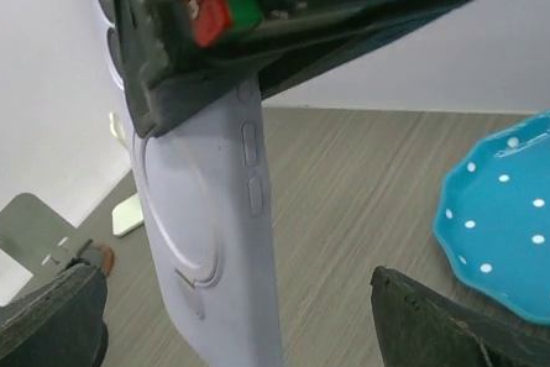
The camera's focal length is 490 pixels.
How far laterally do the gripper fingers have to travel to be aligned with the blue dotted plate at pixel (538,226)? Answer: 20.6 cm right.
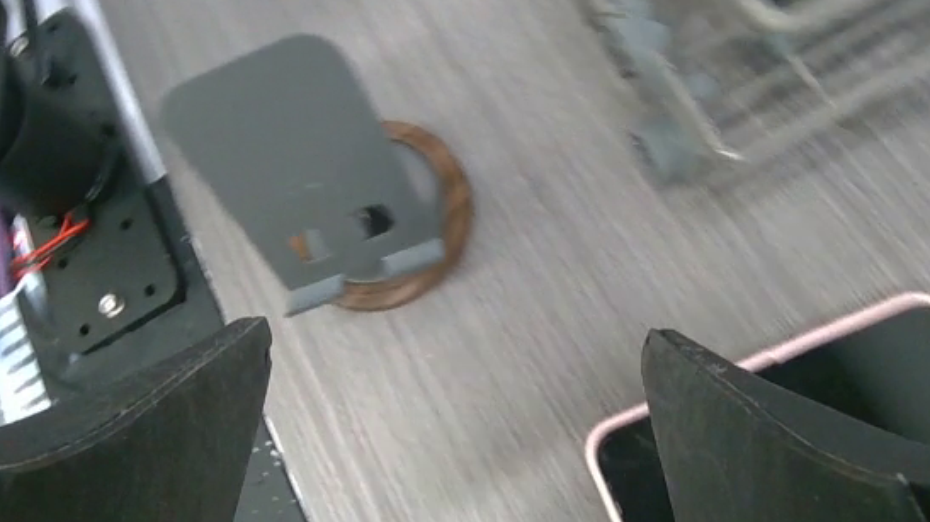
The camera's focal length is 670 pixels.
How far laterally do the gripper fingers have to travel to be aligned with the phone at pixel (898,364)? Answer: 16.5 cm right.
